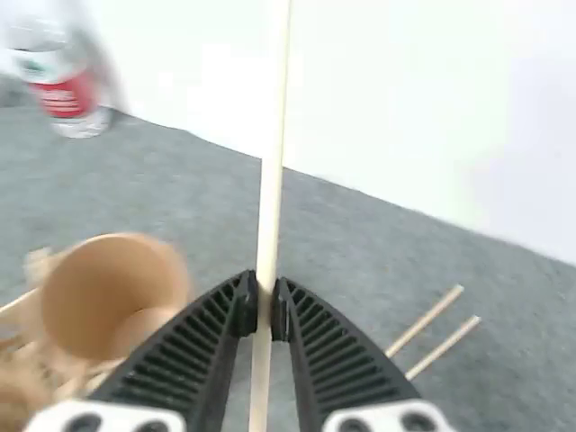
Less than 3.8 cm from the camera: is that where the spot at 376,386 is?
no

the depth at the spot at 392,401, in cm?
roughly 8.1 cm

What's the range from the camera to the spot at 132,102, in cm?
roughly 56.7 cm

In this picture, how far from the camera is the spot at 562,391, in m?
roughly 0.357 m

